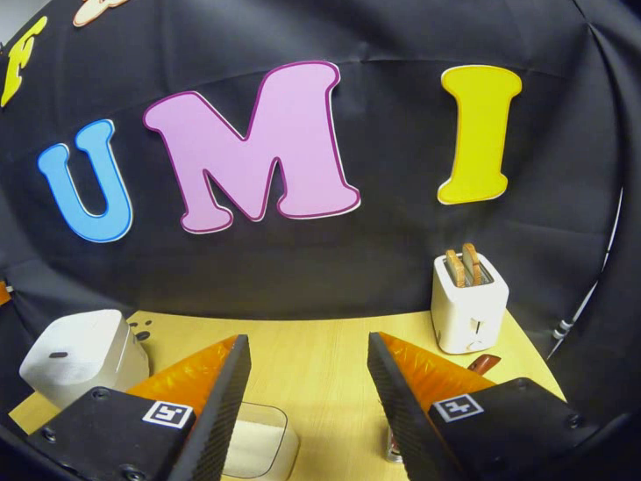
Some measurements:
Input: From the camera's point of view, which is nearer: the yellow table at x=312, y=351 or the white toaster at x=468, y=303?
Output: the white toaster
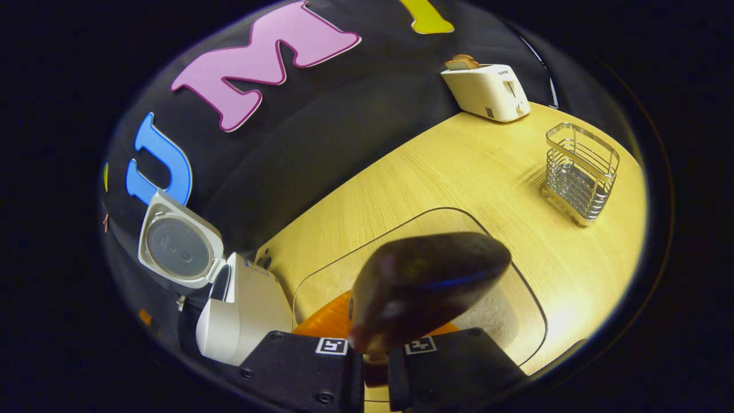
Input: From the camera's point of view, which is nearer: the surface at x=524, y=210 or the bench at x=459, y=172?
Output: the surface at x=524, y=210
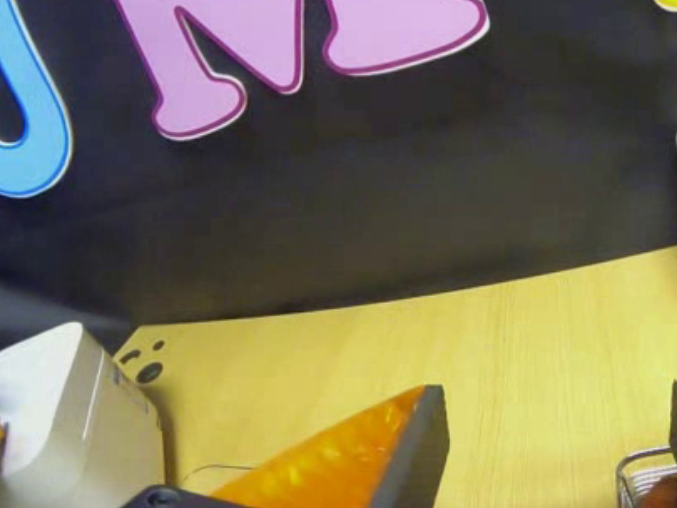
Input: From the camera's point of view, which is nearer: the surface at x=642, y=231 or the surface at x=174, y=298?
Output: the surface at x=642, y=231
